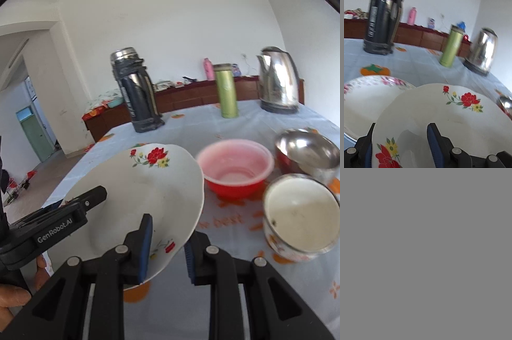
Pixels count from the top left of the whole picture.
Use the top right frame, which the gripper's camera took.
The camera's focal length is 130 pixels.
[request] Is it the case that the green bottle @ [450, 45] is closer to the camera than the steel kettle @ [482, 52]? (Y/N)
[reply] Y
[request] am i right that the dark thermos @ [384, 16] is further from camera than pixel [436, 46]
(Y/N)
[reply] N
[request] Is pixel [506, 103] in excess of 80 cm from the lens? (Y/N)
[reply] N
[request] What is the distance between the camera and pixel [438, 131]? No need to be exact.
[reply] Depth: 10 cm.
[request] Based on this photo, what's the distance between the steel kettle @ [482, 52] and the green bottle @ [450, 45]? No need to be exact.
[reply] It comes to 21 cm.
